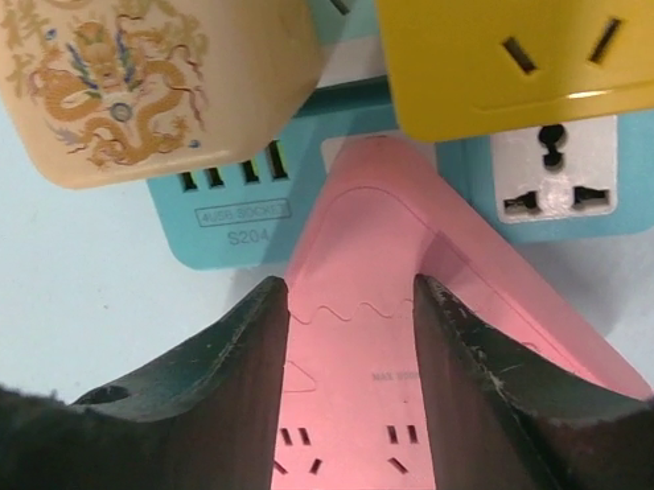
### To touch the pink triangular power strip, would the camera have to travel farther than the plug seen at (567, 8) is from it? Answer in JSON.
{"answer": "yes"}

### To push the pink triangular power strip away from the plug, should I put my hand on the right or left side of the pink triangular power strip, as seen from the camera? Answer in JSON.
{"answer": "right"}

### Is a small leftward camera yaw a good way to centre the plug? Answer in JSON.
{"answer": "no"}

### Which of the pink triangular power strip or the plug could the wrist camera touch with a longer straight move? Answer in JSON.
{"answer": "the pink triangular power strip"}

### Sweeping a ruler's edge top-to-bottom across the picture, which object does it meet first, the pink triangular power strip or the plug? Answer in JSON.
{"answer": "the plug"}

